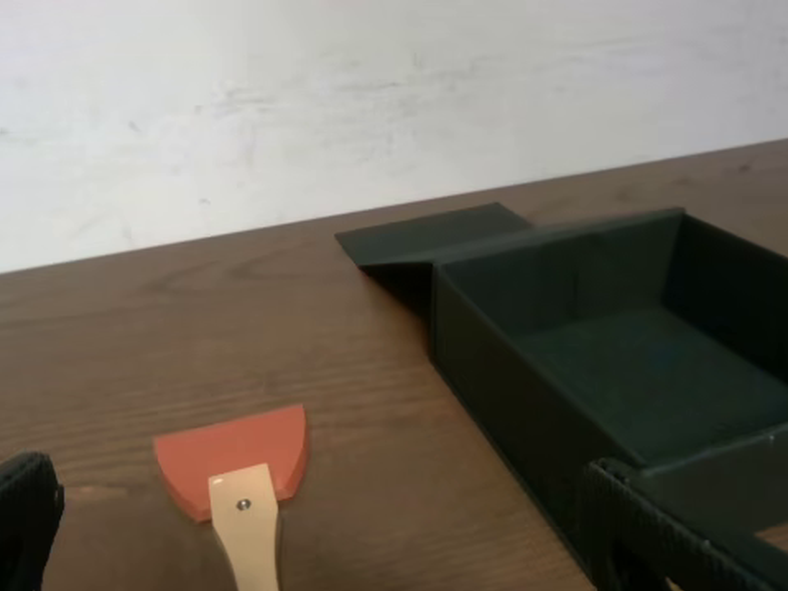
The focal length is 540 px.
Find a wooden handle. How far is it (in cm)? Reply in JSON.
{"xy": [244, 509], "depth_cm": 27.4}
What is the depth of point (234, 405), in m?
0.365
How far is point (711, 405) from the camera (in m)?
0.323
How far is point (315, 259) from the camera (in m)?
0.539
